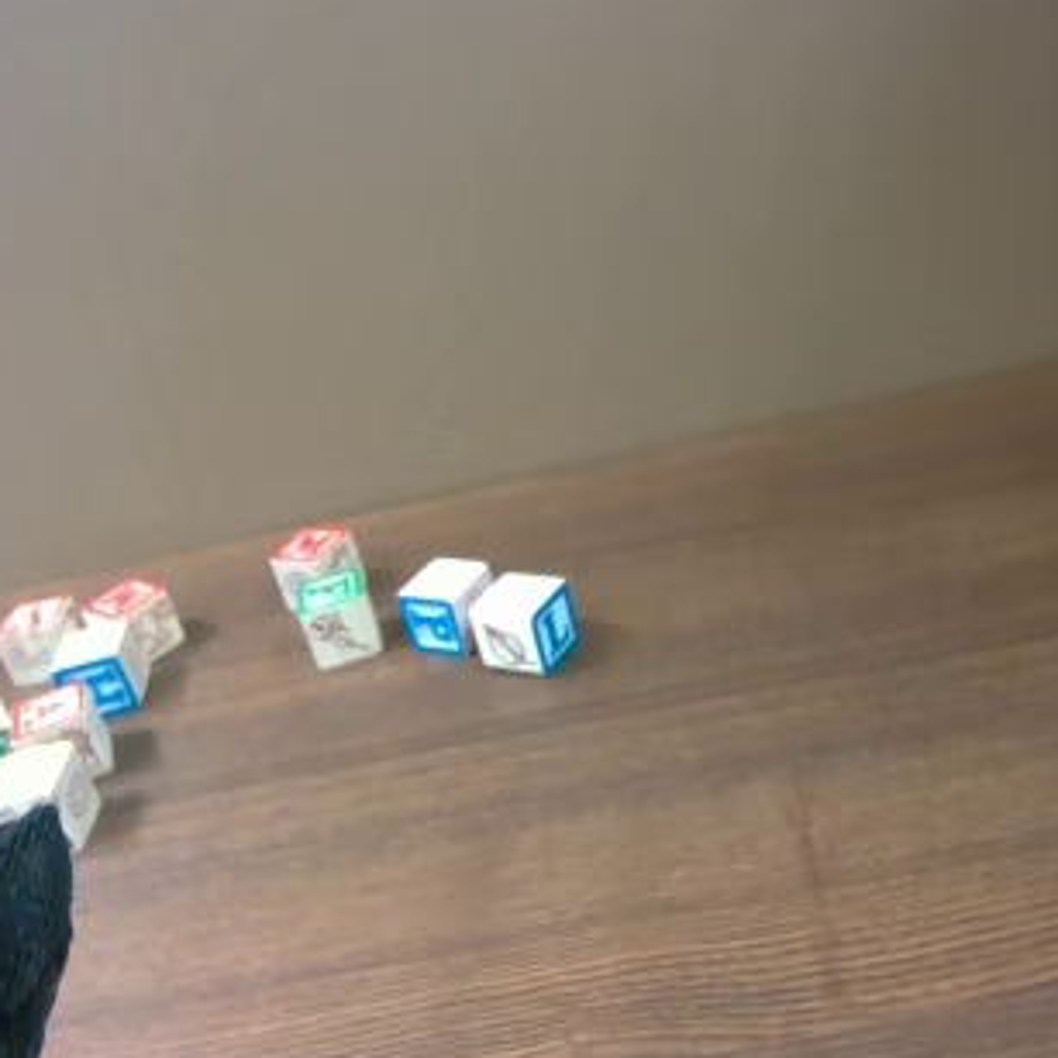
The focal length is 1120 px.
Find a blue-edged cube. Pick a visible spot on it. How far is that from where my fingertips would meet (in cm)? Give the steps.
Where the fingertips would meet: at (607, 879), depth: about 9.5 cm
Blue-edged cube: at (449, 580), depth: about 48.8 cm
Forward = object depth - fingertip depth = 48.8 - 9.5 = 39.3 cm
Right of the fingertips: about -7.0 cm
Down from the fingertips: about 1.4 cm
Distance = sqrt(forward^2 + right^2 + down^2) = sqrt(39.3^2 + (-7.0)^2 + 1.4^2) = 39.9 cm
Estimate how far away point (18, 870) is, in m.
0.087
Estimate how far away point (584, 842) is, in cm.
36.7
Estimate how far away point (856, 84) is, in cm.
56.6
